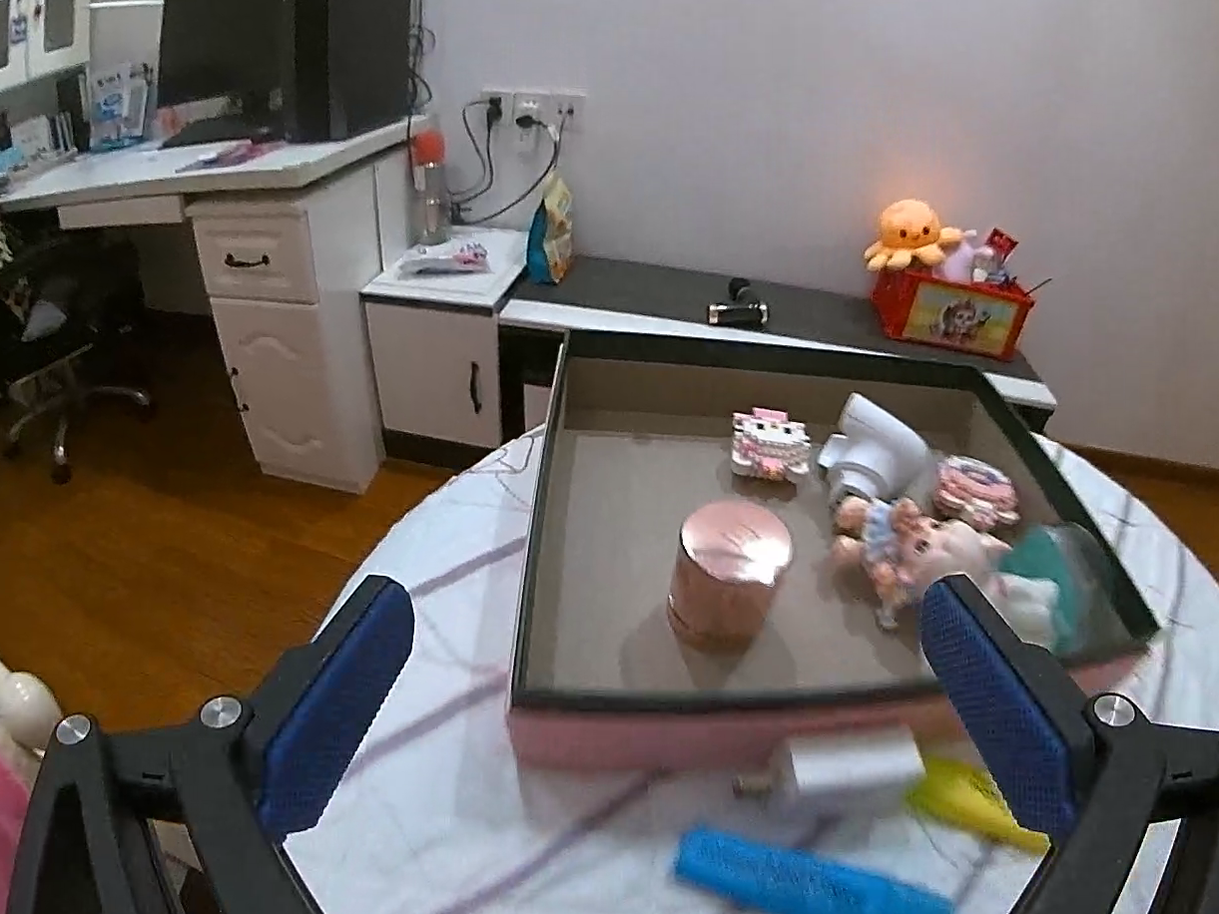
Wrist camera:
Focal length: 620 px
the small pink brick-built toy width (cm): 4.6
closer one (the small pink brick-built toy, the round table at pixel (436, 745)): round table
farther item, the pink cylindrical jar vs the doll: doll
